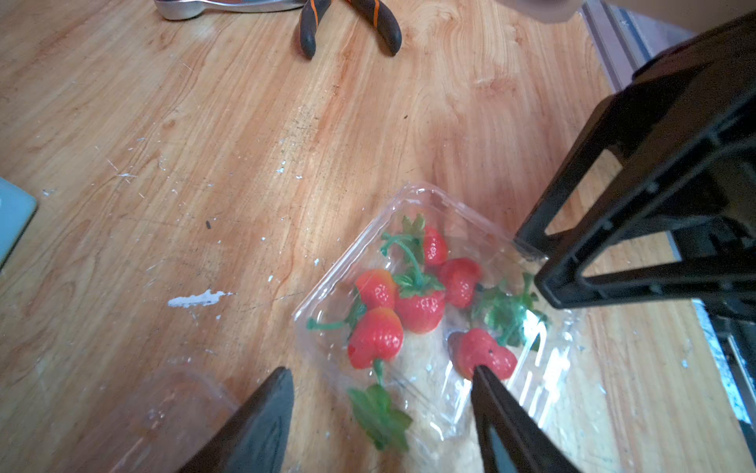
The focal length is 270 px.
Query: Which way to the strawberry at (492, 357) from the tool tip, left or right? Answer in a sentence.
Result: Compared with the jaws, the strawberry at (492, 357) is off to the right.
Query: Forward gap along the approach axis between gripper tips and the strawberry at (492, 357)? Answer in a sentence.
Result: Along the tool axis, the strawberry at (492, 357) sits beyond the tool tip by 2.8 centimetres.
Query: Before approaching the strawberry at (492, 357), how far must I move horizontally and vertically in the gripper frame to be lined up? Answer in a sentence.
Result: In the gripper frame, pointing the fingers straight at the strawberry at (492, 357) calls for a shift of 5.5 centimetres to the right and 2.4 centimetres down.
